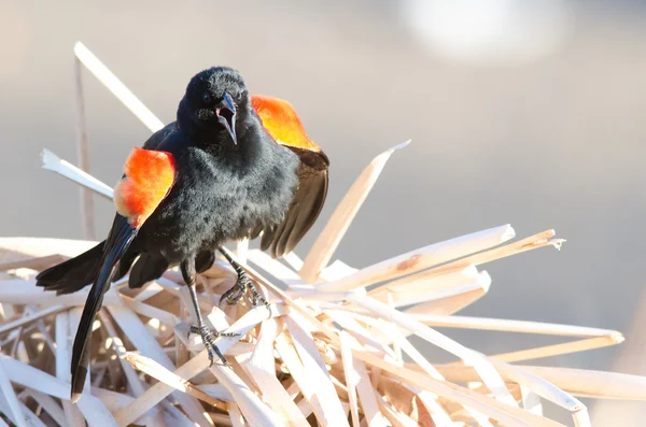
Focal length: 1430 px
In this picture, how far from the camera is the spot at (223, 182)? In metres, please. Leave out the unit.
Answer:
0.597
Tell me how far it is between the black bird at (201, 199) and the broken reed stem at (83, 155). In metres, please. Leave out the unit.
Answer:
0.093
How much distance lies between the spot at (223, 182) and the spot at (211, 204), point to point? In metres, please. Leave out the unit.
Answer:
0.011
Tell me how far into the scene the broken reed stem at (83, 155) sits, measured from the camera. In metres, please. Leave out the unit.
Answer:
0.658
In three-dimensional space, how far apart are the spot at (157, 223) and the spot at (246, 170)? In metres, please. Leave out the unit.
Answer:
0.045
please estimate depth for the black bird at (201, 199)
In metres, please. Leave out the unit.
Answer:
0.590
So how far away from us is the spot at (211, 204) in this picture? In metres, please. Leave out the unit.
Answer:
0.593
